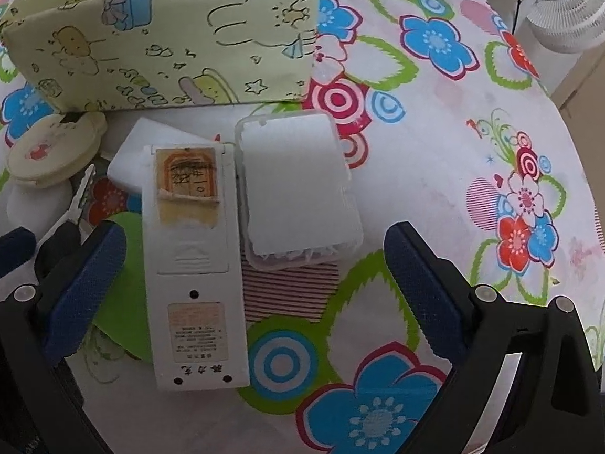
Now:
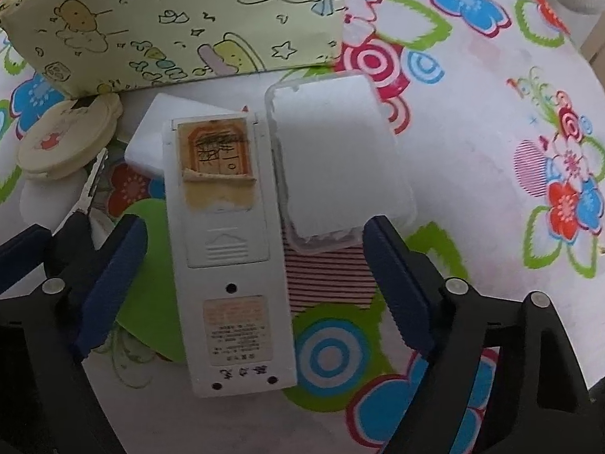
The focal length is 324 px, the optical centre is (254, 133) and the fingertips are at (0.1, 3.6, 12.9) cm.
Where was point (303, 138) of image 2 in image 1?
[265, 168]
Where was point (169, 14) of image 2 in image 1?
[155, 48]
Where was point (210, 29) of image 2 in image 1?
[191, 64]
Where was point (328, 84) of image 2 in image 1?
[292, 122]
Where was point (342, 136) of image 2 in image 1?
[300, 169]
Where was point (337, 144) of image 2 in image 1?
[295, 175]
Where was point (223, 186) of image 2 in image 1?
[192, 206]
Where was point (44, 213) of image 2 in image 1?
[31, 218]
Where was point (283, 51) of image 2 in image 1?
[255, 87]
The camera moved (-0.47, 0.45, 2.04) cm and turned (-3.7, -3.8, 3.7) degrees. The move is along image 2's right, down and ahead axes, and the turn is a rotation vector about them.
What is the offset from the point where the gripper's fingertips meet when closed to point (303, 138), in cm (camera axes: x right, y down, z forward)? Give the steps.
Match in image 1: (265, 168)
Lens distortion: small
Without the rotation = (265, 168) rotated by (3.7, 3.8, -3.7) degrees = (288, 146)
Parallax in x = 288 - 303 = -15 px
Pixels from centre = 288 - 254 = 34 px
Depth = (focal length * move right - pixels from centre * move ahead) / parallax = (324 * (-0.47) - 34 * 2.04) / (-15) = (-152.28 - 69.36) / (-15) = -221.64 / (-15) = 14.8 cm
Right of the camera = (x - centre x) * depth / focal length = (303 - 254) * 14.8 / 324 = 2.2 cm
Down from the camera = (y - centre y) * depth / focal length = (138 - 133) * 14.8 / 324 = 0.2 cm
From the fingertips = (right, down, depth) - fingertips = (2.2, 0.2, 14.8) - (0.1, 3.6, 12.9) = (2.1, -3.4, 1.9) cm
Between the fingers? no
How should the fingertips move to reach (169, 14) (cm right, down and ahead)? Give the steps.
Match in image 1: (155, 48)
Lens distortion: too large to triangulate
Depth ≈ 15.0 cm
Right of the camera ≈ -4.3 cm
Down from the camera ≈ -6.0 cm
From the fingertips = (right, down, depth) - fingertips = (-4.3, -6.0, 15.0) - (0.1, 3.6, 12.9) = (-4.4, -9.6, 2.1) cm
Between the fingers? no
